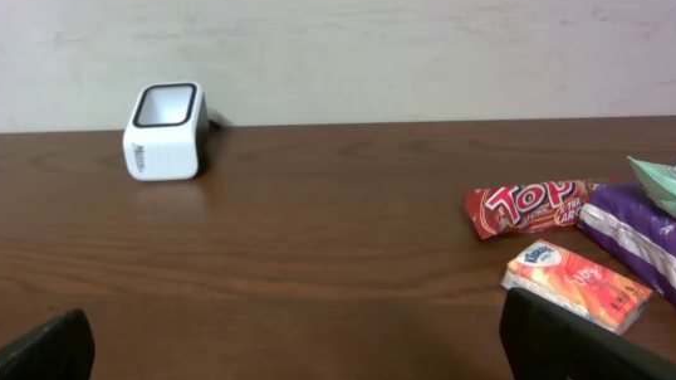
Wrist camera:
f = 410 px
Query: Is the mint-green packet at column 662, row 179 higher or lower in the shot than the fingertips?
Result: higher
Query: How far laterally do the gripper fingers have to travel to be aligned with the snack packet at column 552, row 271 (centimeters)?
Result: right 18.8 cm
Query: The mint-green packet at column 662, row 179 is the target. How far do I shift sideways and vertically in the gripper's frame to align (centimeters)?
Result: right 26.0 cm, then down 4.0 cm
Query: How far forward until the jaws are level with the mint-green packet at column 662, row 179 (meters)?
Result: 0.185 m
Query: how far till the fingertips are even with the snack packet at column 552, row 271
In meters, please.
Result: 0.165 m
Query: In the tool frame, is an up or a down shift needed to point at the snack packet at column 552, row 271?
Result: down
